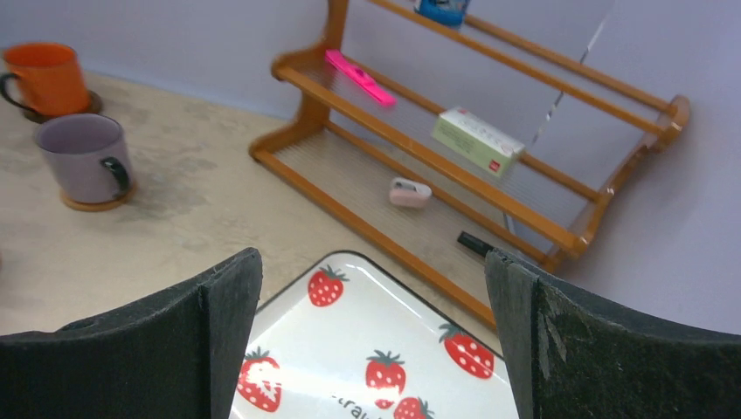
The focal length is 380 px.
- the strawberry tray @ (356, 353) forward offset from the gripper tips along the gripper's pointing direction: 6.7 cm
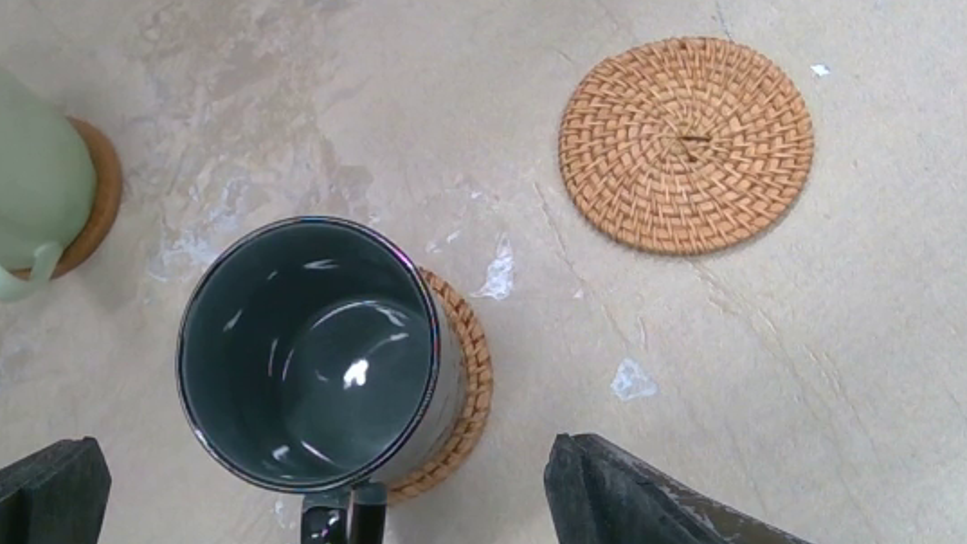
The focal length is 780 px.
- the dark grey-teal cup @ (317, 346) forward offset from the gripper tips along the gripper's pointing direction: 13.9 cm
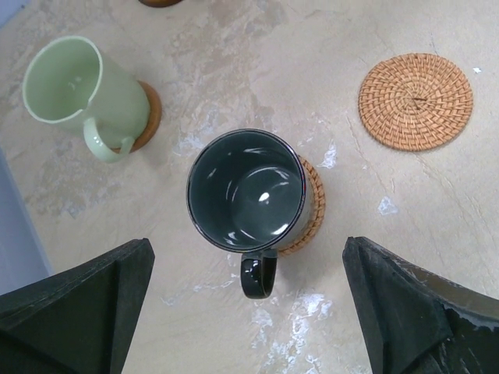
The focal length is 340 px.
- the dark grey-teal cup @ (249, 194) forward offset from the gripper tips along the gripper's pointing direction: 13.6 cm
